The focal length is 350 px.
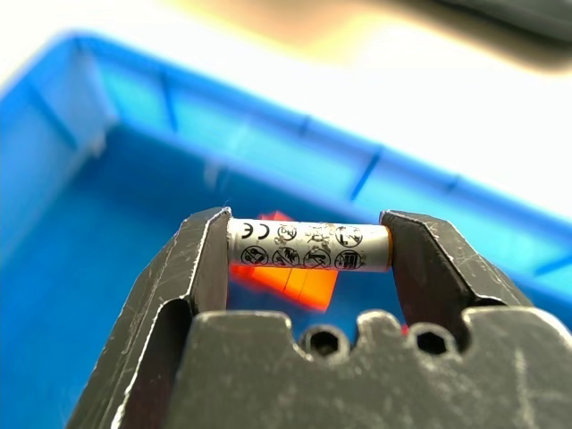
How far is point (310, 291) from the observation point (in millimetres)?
170

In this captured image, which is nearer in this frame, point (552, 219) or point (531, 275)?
point (552, 219)

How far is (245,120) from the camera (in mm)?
178

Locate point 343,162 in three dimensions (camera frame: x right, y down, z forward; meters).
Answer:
(0.032, -0.026, 0.180)

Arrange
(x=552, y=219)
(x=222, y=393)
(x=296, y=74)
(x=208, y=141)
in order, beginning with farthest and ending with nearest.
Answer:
(x=296, y=74) > (x=208, y=141) > (x=552, y=219) > (x=222, y=393)

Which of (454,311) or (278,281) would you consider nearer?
(454,311)

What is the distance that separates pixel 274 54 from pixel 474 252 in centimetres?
22.9

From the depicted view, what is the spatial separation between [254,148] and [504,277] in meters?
0.150

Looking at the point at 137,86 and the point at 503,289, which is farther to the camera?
the point at 137,86

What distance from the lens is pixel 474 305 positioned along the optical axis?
0.061 metres

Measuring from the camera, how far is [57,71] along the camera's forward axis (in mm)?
168

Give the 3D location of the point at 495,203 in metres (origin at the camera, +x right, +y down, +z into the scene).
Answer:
(0.102, -0.005, 0.166)

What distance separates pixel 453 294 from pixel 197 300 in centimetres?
4.7

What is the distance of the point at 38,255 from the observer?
183mm

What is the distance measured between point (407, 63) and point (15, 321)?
11.81 inches

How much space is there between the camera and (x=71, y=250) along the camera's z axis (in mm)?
186

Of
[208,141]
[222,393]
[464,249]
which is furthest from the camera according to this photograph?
[208,141]

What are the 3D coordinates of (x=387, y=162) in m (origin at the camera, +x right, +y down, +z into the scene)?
(0.051, -0.025, 0.168)

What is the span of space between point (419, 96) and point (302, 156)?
129 millimetres

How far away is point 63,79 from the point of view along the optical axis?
0.173 meters

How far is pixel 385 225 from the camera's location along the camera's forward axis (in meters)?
0.104

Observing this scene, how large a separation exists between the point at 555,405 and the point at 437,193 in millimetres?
138

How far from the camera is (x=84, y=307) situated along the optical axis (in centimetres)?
17.6
